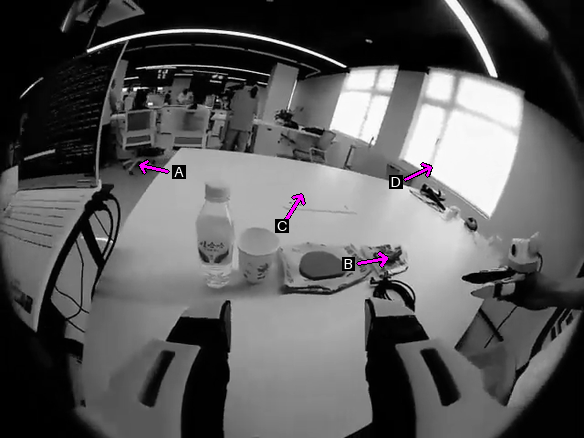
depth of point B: 45.7 cm.
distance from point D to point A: 428.3 cm.
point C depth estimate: 70.2 cm.
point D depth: 228.9 cm.
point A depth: 208.3 cm.
